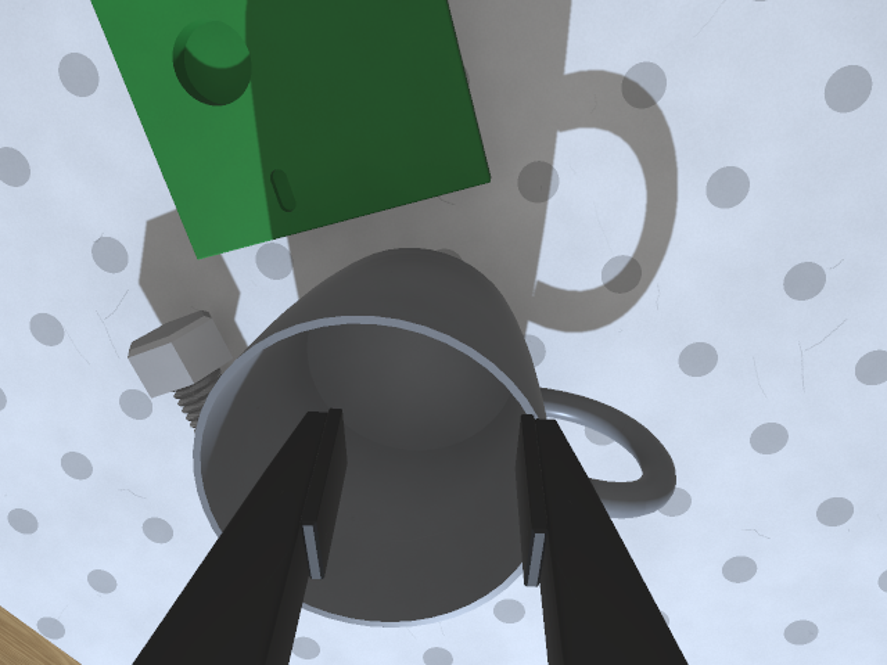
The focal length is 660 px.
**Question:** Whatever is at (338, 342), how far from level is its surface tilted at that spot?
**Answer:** 0°

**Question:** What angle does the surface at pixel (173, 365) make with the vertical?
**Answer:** 89°

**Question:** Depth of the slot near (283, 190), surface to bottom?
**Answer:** 0.3 cm

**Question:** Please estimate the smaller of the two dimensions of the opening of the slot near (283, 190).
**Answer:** 0.6 cm

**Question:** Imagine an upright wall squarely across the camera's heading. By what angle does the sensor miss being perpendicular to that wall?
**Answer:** 22°

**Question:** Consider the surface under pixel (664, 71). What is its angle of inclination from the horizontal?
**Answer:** 0°

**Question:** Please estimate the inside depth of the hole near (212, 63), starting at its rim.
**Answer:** 0.8 cm

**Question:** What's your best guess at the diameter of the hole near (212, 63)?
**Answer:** 2.6 cm

